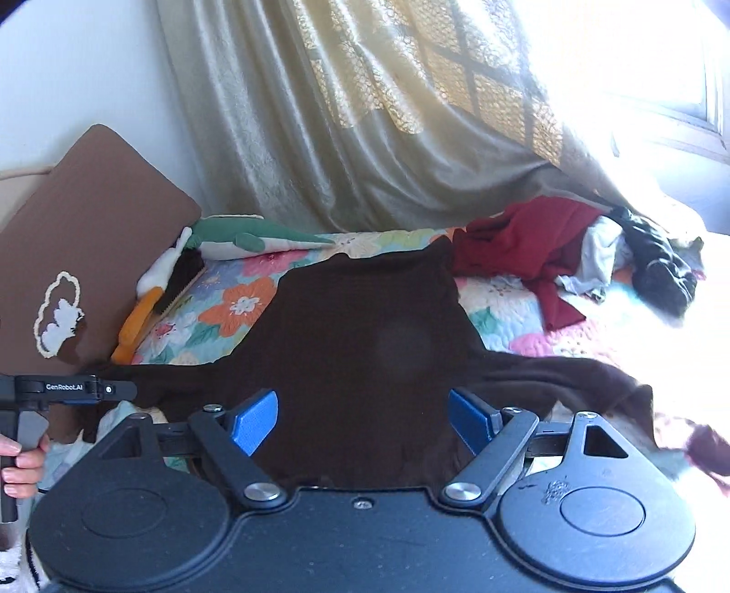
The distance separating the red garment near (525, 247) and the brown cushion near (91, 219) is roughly 80.4 centimeters.
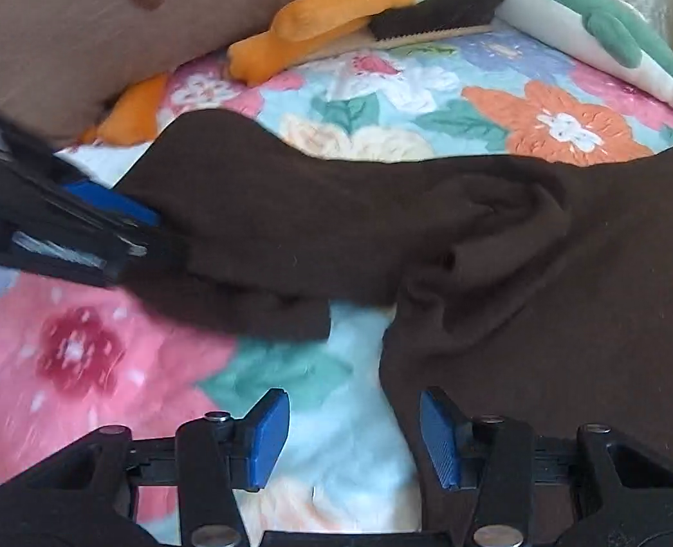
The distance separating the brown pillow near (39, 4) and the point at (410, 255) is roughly 31.5 centimeters.
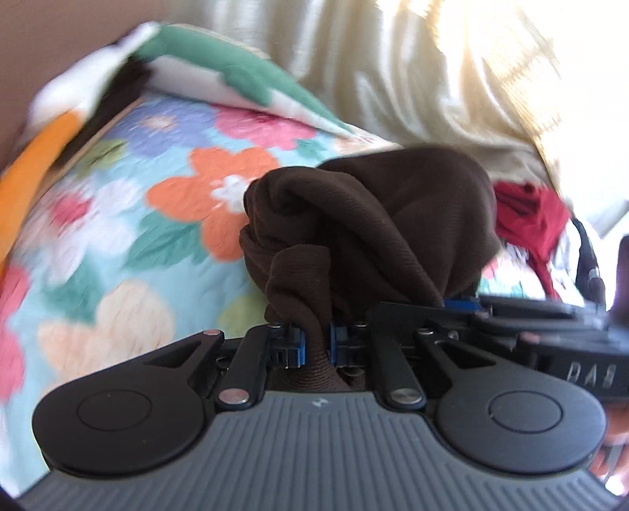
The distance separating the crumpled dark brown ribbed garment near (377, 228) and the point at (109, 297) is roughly 20.3 centimeters.
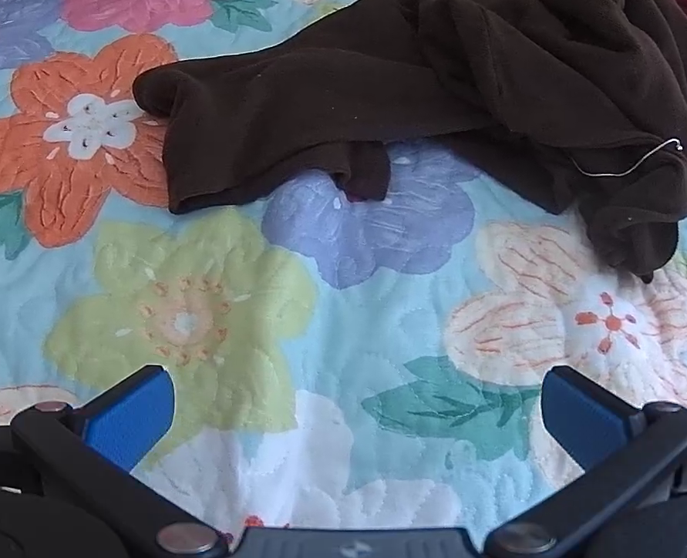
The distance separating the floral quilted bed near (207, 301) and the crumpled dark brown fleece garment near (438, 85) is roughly 19.4 centimeters.
